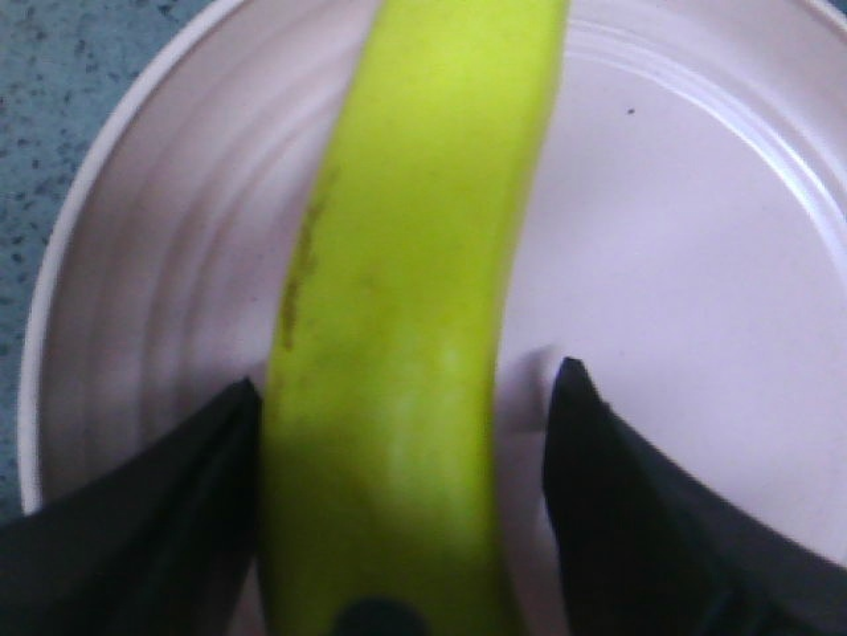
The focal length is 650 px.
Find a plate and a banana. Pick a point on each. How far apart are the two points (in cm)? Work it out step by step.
Plate: pixel (680, 261), depth ≈ 14.9 cm
Banana: pixel (380, 533), depth ≈ 9.2 cm
Difference across the image ≈ 7.7 cm
Depth difference = 14.9 - 9.2 = 5.7 cm
Total distance = √(difference across the image² + depth difference²) = √(7.7² + 5.7²) = 9.6 cm
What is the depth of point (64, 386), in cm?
10.9
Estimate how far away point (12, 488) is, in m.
0.12
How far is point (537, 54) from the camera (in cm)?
11.7
